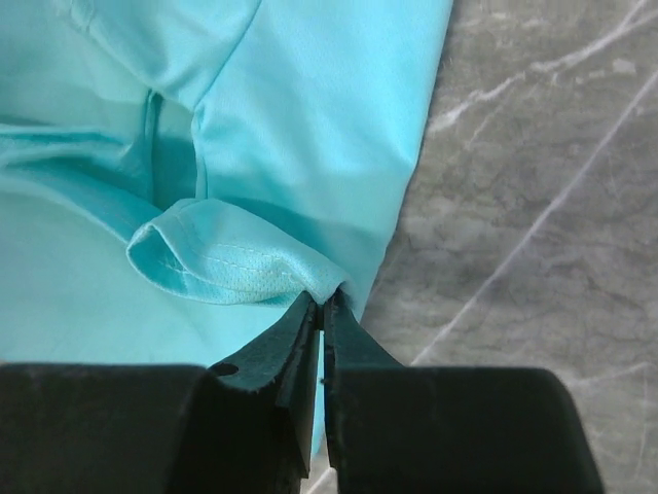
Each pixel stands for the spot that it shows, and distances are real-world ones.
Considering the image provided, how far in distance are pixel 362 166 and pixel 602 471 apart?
20.2cm

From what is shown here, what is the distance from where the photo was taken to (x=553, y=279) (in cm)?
18.4

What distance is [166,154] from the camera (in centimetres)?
18.9

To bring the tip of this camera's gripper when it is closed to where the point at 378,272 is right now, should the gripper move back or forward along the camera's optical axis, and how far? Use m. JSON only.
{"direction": "forward", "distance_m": 0.048}

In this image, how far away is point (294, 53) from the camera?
0.164 metres

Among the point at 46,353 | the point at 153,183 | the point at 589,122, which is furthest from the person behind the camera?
the point at 46,353

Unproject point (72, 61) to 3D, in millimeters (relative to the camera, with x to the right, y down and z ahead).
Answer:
(-122, -85, 184)

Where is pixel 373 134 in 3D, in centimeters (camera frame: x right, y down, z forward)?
(1.5, -4.7, 17.0)

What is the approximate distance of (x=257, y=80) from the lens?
0.547 ft

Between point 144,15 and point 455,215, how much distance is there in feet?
0.518

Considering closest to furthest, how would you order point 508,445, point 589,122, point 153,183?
point 508,445
point 589,122
point 153,183

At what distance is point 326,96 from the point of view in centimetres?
16.7

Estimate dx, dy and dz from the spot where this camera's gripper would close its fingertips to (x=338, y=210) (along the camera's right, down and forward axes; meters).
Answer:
(0.006, -0.034, 0.027)

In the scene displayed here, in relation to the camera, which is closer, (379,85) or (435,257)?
(379,85)

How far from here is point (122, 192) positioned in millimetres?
185

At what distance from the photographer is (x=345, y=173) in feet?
0.570

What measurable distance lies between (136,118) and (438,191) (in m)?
0.142

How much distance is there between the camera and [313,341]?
0.097 meters

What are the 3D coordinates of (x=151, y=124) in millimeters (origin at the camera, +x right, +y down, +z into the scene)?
(-86, -56, 186)

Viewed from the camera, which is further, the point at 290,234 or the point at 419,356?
the point at 419,356

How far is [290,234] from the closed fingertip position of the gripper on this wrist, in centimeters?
4.1

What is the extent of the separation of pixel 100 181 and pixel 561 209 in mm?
208

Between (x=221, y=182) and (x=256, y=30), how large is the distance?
0.064 metres

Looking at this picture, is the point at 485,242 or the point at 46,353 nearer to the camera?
the point at 485,242

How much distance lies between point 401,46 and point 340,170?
5.4 cm

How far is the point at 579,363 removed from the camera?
0.194m

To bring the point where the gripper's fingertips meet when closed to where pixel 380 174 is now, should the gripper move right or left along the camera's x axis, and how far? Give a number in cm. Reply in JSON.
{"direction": "right", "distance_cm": 2.4}
